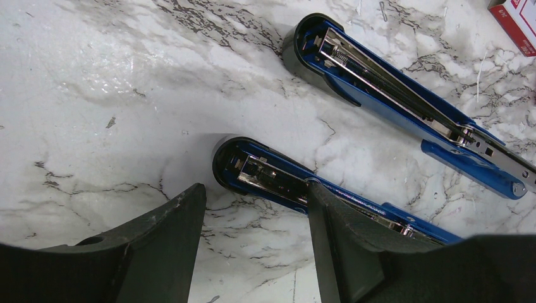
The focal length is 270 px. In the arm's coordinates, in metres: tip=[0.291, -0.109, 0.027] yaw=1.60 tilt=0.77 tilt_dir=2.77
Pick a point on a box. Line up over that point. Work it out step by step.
Box: at (521, 18)
Spot straight below the gripper: (257, 189)
Offset right in the picture: about 0.213 m
Offset up in the picture: about 0.112 m
Picture right, in the arm's axes = (cos(yaw), sin(yaw)) = (cos(1.60), sin(1.60)) = (-0.029, 1.000)
Picture up, in the arm's axes = (-sin(yaw), cos(yaw)) = (-1.000, -0.029)
Move = offset right * picture right + offset up * picture up = 0.213 * (-0.029, 1.000) + 0.112 * (-1.000, -0.029) = (-0.118, 0.210) m
Target = tip + move = (0.291, -0.109) + (-0.118, 0.210) = (0.173, 0.101) m
Distance to move = sqrt((-0.118)^2 + 0.210^2) = 0.241 m
Lined up already (within 0.02 m)? 0.241 >= 0.02, so no
